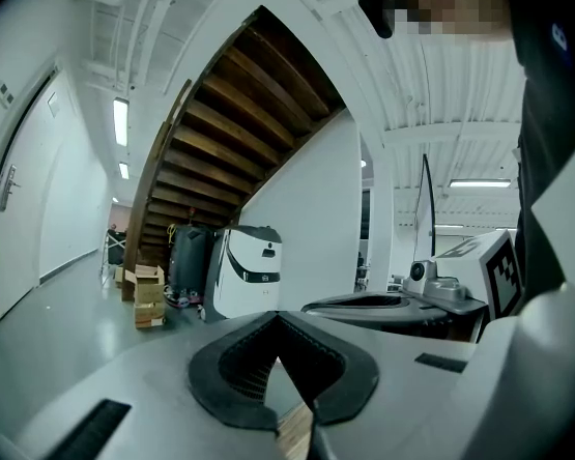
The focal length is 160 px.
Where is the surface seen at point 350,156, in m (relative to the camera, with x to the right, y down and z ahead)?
(0.632, -0.724, 1.439)

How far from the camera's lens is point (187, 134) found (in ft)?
3.824

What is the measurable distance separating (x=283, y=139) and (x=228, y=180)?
2.634ft

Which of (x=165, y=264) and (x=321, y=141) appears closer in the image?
(x=321, y=141)

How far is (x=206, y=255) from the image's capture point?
1.843 m

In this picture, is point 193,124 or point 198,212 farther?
point 198,212

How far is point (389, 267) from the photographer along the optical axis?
171.9 cm

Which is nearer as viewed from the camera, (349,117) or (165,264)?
(349,117)

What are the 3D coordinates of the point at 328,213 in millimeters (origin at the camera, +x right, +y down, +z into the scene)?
(395, -154, 1473)

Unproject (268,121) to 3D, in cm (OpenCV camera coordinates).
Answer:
(-16.8, -108.2, 137.9)

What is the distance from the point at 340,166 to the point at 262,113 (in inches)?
36.22

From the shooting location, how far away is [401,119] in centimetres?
144.4

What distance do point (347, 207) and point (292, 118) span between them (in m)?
1.067

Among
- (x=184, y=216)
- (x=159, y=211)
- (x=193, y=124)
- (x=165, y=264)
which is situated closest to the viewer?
(x=193, y=124)

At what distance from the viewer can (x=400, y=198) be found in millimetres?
3468

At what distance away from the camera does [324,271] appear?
1386 mm

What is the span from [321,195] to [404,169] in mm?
2167

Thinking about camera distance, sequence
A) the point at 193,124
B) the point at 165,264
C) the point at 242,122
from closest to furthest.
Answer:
the point at 193,124 < the point at 242,122 < the point at 165,264

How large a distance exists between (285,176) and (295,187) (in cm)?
24.2

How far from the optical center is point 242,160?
1660mm

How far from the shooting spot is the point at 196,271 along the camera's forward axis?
1.702m

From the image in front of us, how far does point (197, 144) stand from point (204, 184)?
1.900ft

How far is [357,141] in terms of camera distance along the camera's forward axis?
1.421 meters
